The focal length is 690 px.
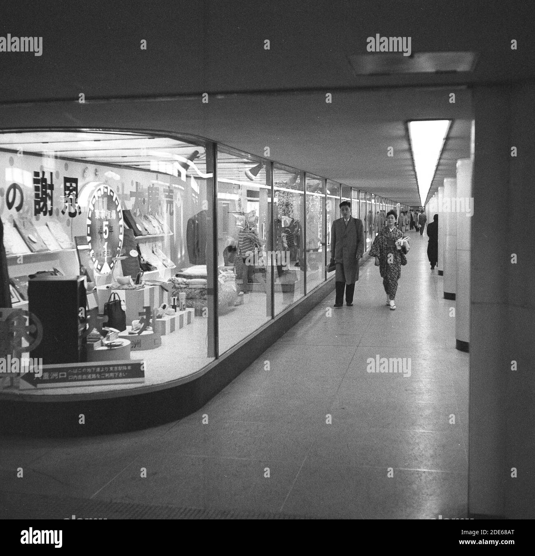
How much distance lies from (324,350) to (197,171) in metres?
3.35

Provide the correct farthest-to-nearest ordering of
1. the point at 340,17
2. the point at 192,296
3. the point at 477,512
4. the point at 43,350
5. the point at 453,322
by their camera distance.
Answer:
the point at 453,322 → the point at 192,296 → the point at 43,350 → the point at 477,512 → the point at 340,17

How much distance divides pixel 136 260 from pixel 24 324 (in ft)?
4.38

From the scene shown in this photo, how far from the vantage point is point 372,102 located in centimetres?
464

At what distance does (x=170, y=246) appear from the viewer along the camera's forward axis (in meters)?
7.26

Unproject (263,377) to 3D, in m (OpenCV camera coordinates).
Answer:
(-0.05, 1.14, 7.84)

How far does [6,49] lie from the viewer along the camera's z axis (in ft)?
11.4

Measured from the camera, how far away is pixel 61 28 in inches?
128

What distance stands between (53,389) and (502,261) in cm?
387

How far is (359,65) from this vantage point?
3562 mm

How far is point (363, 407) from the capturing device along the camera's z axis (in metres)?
6.61

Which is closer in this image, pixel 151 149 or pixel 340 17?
pixel 340 17

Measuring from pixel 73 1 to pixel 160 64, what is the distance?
64 centimetres

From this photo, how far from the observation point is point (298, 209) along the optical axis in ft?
41.5

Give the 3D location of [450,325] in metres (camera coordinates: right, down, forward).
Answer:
(2.98, 0.77, 11.20)

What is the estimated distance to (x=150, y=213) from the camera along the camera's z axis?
23.1 feet

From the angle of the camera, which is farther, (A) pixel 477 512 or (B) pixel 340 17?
(A) pixel 477 512

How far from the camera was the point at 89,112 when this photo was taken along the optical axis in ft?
16.8

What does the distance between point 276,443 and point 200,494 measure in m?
1.16

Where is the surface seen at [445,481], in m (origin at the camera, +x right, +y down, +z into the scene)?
(1.24, 1.42, 4.80)

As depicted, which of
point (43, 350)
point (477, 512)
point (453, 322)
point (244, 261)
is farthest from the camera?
point (453, 322)

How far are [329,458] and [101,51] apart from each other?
3346 millimetres
